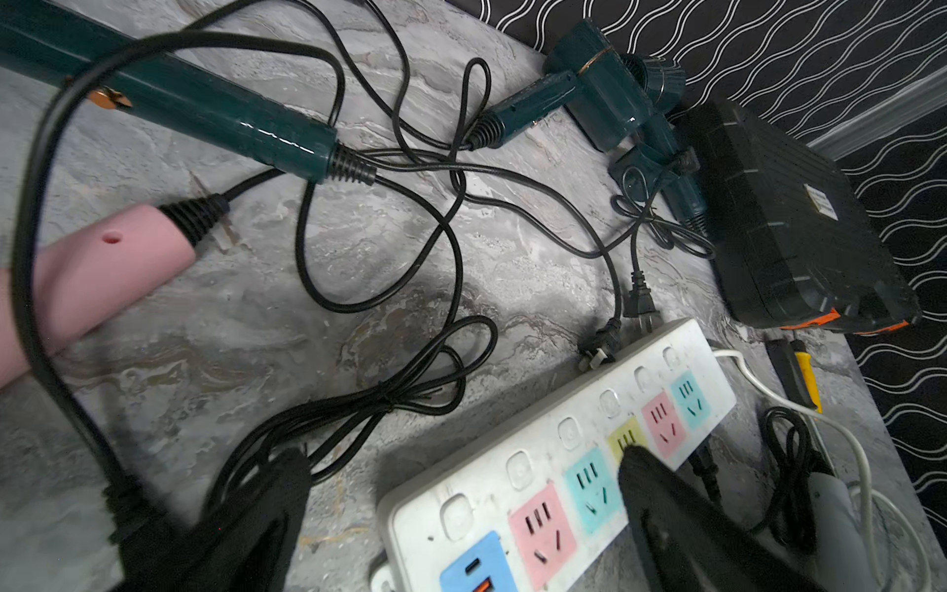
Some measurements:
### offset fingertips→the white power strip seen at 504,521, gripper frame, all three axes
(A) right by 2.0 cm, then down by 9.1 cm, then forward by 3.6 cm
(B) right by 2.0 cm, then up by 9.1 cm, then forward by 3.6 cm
A

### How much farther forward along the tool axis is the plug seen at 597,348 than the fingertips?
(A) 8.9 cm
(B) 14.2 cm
B

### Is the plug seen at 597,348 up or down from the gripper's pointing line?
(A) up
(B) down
B

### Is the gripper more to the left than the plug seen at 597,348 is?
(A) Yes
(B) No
A

